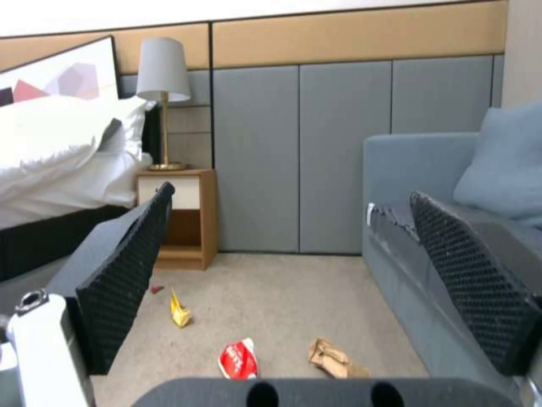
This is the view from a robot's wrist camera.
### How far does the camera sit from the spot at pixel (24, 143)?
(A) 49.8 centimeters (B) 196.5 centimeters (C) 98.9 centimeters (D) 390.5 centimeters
(C)

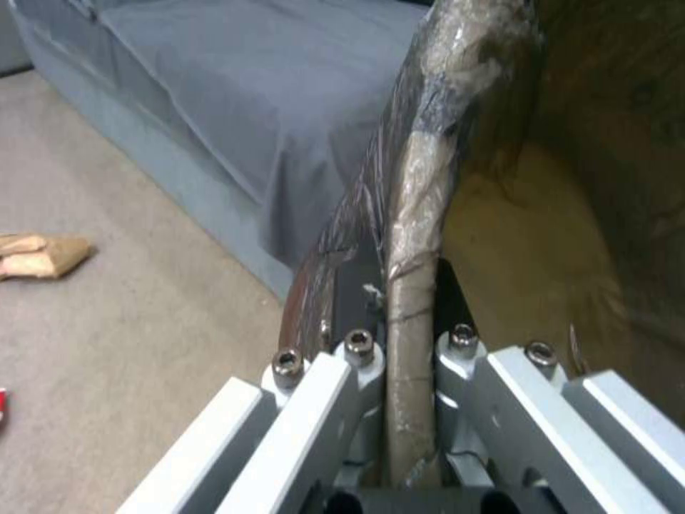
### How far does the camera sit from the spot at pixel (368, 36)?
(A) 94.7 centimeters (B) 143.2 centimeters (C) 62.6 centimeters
(C)

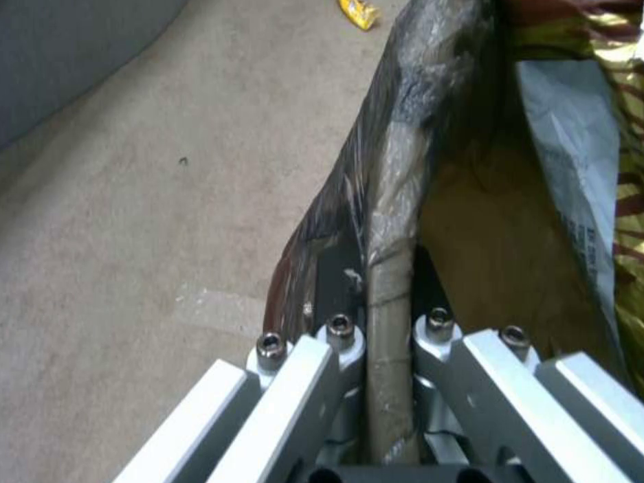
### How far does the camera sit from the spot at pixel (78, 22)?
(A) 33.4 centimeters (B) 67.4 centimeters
(B)

